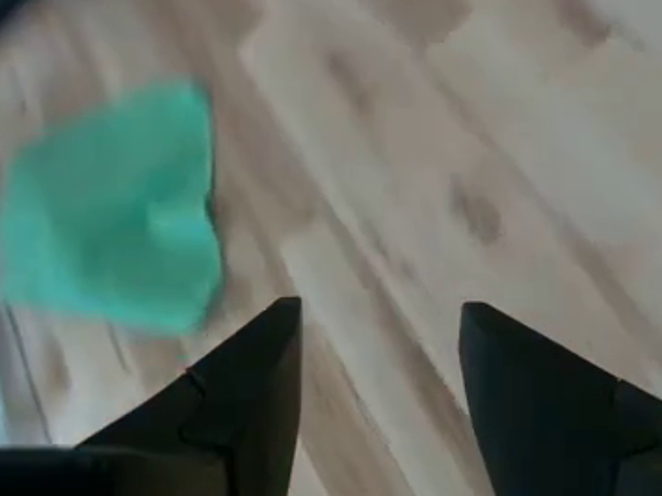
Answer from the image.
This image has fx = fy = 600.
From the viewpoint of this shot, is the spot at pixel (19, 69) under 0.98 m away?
yes
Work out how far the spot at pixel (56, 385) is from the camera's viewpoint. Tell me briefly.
Maybe 0.424 m.
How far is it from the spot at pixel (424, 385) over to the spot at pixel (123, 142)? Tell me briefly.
Looks like 0.275 m.
